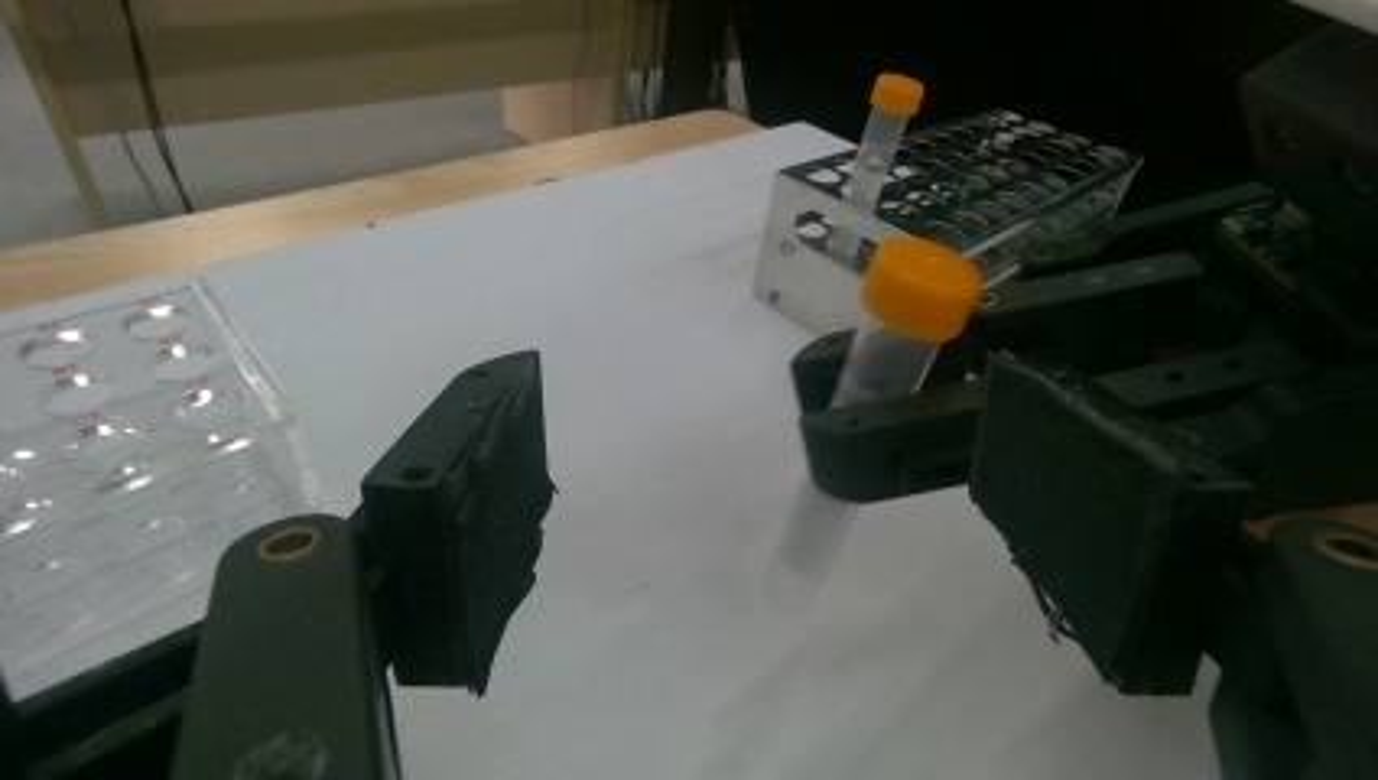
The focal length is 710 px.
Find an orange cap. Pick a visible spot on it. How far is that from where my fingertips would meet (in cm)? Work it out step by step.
Where the fingertips would meet: pixel (750, 402), depth ≈ 11.2 cm
Orange cap: pixel (921, 287), depth ≈ 13.0 cm
Ahead = object depth − fingertip depth = 13.0 − 11.2 = 1.8 cm
Right of the fingertips ≈ 3.3 cm
Down from the fingertips ≈ -2.1 cm
Straight-line distance = √(ahead² + right² + down²) = √(1.8² + 3.3² + (-2.1)²) = 4.3 cm
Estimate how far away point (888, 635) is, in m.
0.24
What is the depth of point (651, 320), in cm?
37.0
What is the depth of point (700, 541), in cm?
26.3
